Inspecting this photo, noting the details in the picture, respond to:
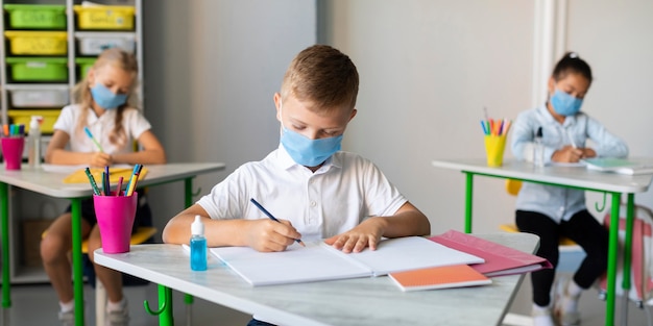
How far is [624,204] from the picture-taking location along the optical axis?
9.36ft

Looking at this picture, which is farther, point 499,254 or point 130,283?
point 130,283

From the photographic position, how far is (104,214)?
1.39 m

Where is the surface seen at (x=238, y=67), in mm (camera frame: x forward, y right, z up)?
(4008, -480, 522)

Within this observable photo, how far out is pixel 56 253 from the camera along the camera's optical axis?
2.86 meters

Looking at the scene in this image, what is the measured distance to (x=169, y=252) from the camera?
4.61 feet

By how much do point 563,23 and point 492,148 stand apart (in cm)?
160

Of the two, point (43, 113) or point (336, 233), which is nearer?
point (336, 233)

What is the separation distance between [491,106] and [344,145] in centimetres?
90

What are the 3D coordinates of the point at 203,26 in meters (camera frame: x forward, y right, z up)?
(4.00, -0.67, 0.74)

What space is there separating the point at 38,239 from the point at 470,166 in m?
2.24

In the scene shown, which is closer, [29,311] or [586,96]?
[29,311]

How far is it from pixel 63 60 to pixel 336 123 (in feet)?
8.10

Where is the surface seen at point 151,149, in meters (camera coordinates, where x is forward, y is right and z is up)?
(3.08, -0.73, 0.06)

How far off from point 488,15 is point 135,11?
78.1 inches

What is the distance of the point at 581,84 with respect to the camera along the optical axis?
3.07 metres

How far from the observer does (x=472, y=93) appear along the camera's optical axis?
4.32 m

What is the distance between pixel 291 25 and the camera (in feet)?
13.2

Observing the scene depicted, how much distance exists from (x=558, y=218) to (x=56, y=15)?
8.23 feet

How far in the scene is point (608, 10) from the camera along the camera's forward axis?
4148mm

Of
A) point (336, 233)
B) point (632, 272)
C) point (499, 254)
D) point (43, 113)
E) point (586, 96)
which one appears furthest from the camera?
point (586, 96)

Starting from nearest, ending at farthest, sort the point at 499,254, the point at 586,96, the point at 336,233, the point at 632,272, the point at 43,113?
the point at 499,254 < the point at 336,233 < the point at 632,272 < the point at 43,113 < the point at 586,96

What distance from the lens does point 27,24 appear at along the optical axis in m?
3.54
